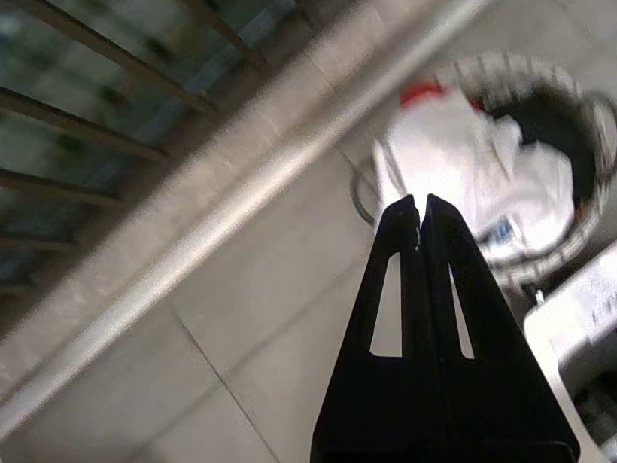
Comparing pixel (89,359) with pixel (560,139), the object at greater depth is pixel (89,359).
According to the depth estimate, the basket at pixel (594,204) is 69.1 cm from the camera.
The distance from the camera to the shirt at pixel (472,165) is 73.3 cm.
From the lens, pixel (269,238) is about 127.9 cm away.
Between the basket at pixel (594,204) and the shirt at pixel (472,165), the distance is 19.2 cm.
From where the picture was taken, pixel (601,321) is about 73.5 cm away.
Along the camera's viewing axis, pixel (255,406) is 127.1 cm out.
